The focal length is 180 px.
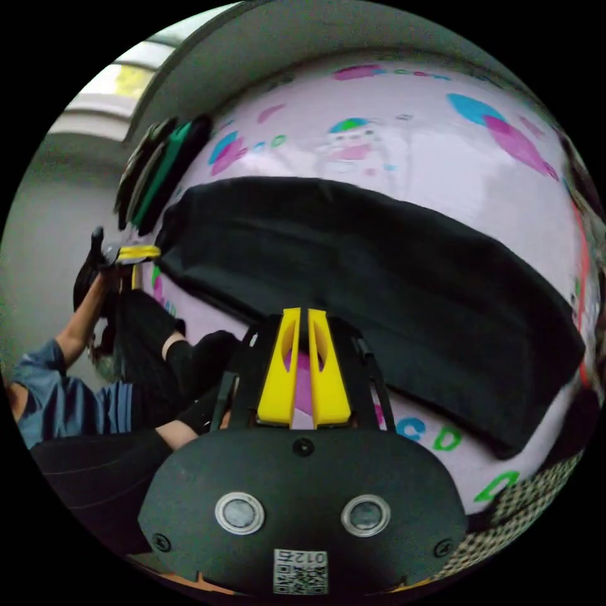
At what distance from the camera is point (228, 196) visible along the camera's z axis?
303mm

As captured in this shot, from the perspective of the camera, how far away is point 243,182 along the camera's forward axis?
0.276 meters

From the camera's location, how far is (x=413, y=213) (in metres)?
0.166

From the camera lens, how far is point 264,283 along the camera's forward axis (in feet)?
0.888

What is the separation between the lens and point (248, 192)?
27.6 centimetres

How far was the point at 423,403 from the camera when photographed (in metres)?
0.170

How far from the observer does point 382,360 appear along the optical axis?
19.5 cm

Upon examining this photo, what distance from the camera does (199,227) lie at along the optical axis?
36.7cm

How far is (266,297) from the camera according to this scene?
0.865ft
